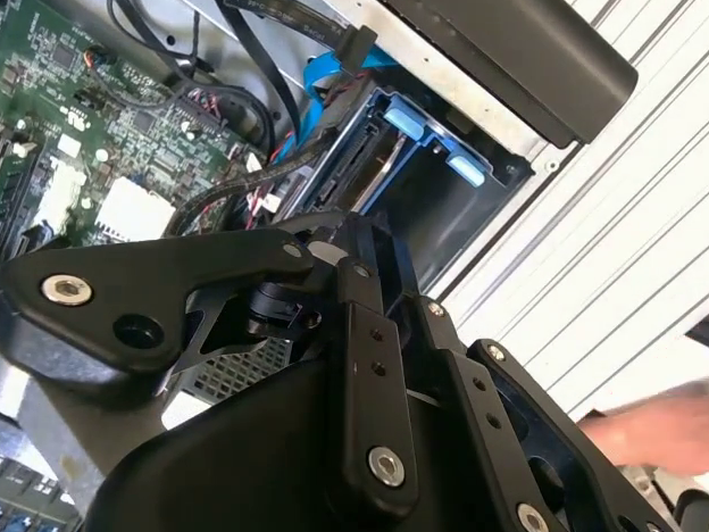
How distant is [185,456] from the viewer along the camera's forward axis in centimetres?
6.1

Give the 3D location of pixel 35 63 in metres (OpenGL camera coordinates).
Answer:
(-0.207, 0.132, -0.290)

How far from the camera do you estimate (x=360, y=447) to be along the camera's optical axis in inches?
2.60

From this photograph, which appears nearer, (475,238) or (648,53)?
(475,238)

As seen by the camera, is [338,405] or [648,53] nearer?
[338,405]

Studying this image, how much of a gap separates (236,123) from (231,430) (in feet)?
0.923

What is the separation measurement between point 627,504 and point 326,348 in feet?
0.212

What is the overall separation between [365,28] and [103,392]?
118mm

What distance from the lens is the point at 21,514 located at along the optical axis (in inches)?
12.57

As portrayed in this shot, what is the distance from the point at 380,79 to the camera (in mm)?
171

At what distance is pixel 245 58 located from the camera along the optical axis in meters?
0.299

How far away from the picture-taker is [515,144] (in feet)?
0.540

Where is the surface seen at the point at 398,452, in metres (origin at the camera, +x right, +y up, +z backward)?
(0.007, -0.028, -0.068)

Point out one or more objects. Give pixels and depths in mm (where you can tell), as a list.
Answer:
- blue flat wire (325, 57)
- black plug (360, 46): 134 mm

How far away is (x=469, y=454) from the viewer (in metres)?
0.077

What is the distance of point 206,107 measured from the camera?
297 mm

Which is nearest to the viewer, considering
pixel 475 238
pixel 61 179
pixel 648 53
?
pixel 475 238
